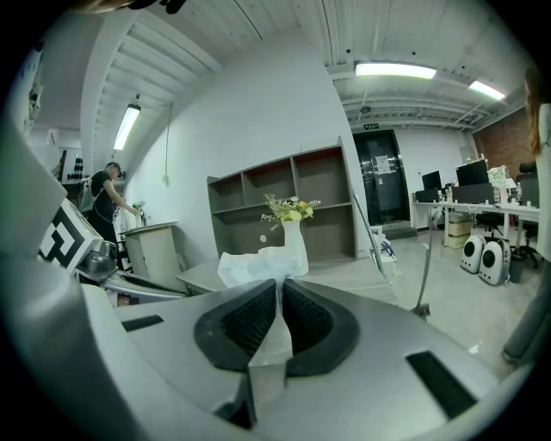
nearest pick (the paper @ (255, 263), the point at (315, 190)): the paper @ (255, 263)
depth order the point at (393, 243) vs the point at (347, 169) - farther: the point at (393, 243)
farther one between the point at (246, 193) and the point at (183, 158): the point at (183, 158)
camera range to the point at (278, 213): 54.3 cm
